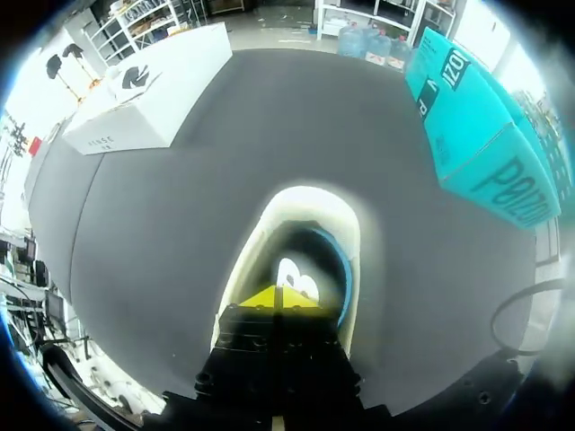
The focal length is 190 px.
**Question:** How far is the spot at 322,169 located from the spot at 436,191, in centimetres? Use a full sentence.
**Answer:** Measured point to point, the spot at 322,169 and the spot at 436,191 are 16.5 cm apart.

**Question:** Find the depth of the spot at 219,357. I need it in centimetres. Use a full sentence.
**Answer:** Relative to the camera, the spot at 219,357 sits at a depth of 5.6 cm.

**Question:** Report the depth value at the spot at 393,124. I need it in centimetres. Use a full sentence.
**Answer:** In camera coordinates, the spot at 393,124 has a depth of 22.6 cm.

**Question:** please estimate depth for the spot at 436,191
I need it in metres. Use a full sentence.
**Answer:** In camera coordinates, the spot at 436,191 has a depth of 0.193 m.

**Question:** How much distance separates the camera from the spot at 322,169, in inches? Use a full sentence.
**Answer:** Seen from the camera, the spot at 322,169 lies at a depth of 8.2 in.

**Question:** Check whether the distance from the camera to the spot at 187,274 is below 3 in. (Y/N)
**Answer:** N

